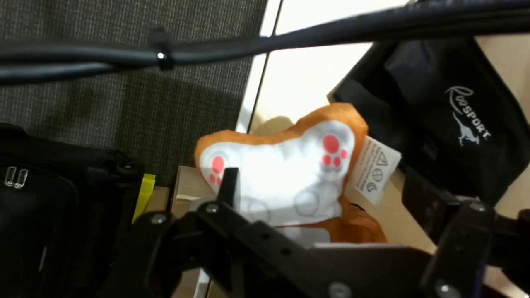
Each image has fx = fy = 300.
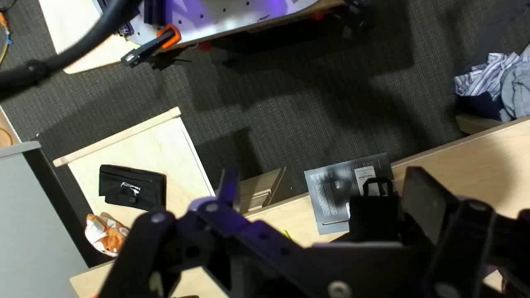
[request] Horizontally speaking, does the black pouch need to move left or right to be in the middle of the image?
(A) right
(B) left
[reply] A
